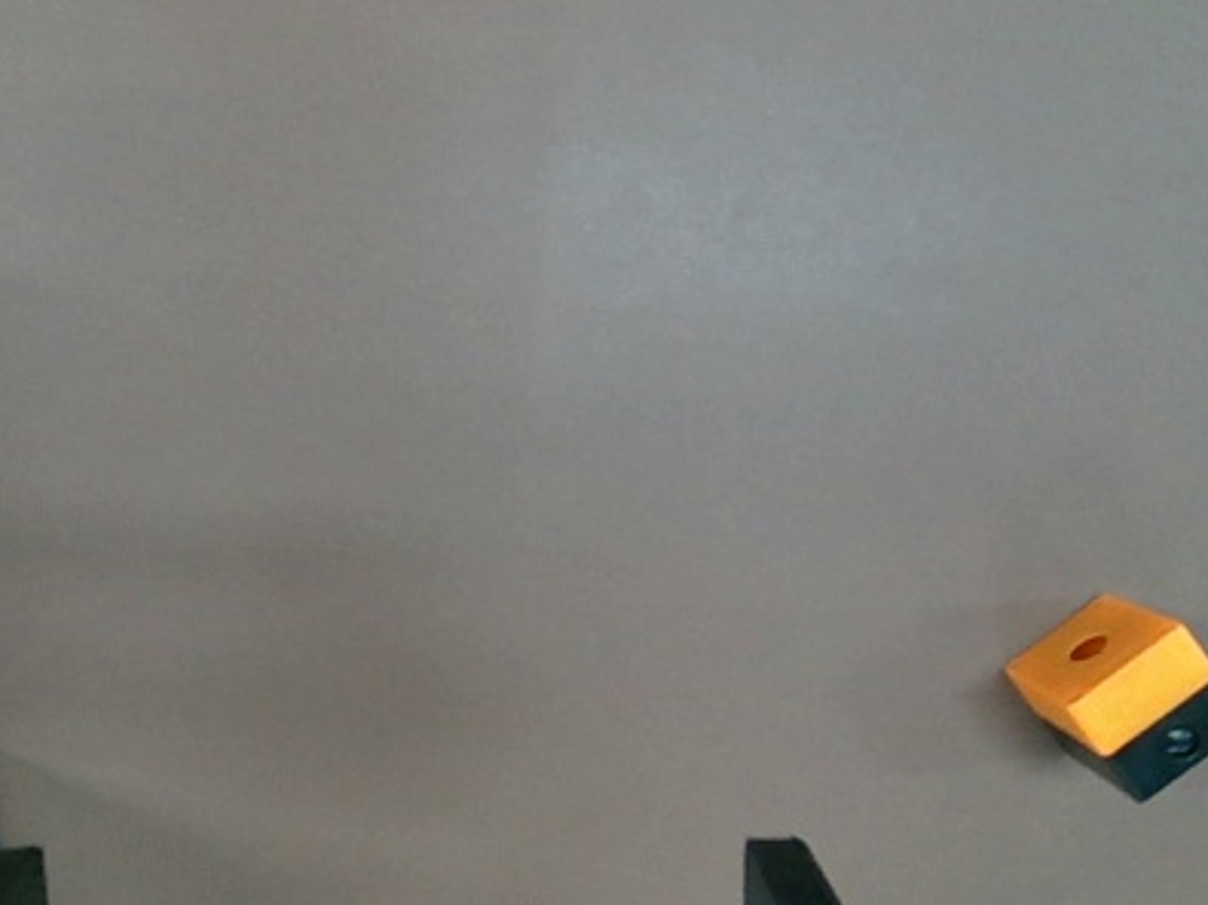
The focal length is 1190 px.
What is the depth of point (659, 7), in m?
0.634
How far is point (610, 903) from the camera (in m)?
0.673
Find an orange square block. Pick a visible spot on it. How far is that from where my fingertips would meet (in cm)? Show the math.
Where the fingertips would meet: at (397, 860), depth ~ 16.4 cm
Orange square block: at (1117, 668), depth ~ 59.8 cm
Ahead = object depth - fingertip depth = 59.8 - 16.4 = 43.4 cm
Right of the fingertips ~ 33.8 cm
Down from the fingertips ~ 6.2 cm
Total distance = sqrt(ahead**2 + right**2 + down**2) = sqrt(43.4**2 + 33.8**2 + 6.2**2) = 55.4 cm
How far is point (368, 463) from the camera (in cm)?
65.4
